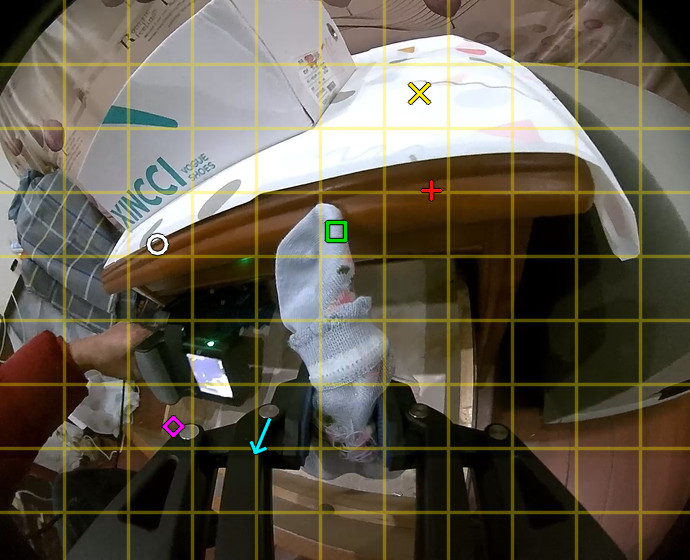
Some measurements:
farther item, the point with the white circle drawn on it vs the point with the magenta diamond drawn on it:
the point with the magenta diamond drawn on it
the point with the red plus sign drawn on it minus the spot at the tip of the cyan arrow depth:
26 mm
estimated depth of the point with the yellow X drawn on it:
118 mm
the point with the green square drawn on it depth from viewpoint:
98 mm
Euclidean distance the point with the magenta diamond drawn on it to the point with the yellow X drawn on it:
440 mm
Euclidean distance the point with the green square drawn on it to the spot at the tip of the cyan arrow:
80 mm
